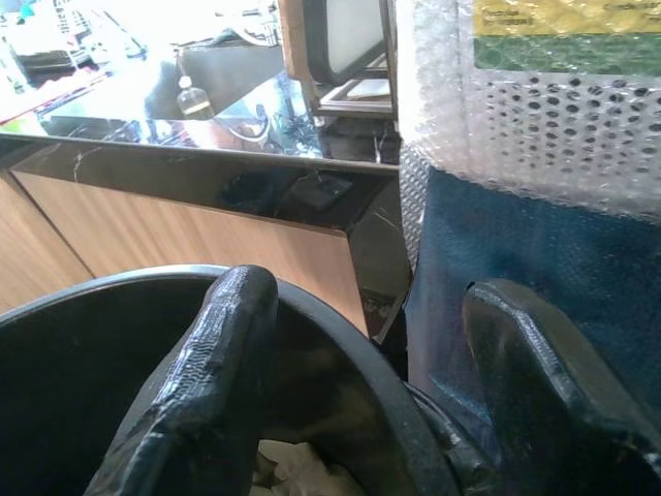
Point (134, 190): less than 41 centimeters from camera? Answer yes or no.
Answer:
No.
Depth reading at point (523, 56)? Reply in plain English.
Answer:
From where the picture was taken, point (523, 56) is about 16.6 centimeters away.
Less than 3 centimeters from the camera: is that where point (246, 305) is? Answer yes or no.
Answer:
No.
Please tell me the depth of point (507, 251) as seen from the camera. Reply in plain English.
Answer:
The distance from the camera to point (507, 251) is 25.3 centimeters.
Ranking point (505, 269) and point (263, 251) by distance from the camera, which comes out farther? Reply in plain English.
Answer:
In this photo, of point (505, 269) and point (263, 251), the more distant one is point (263, 251).
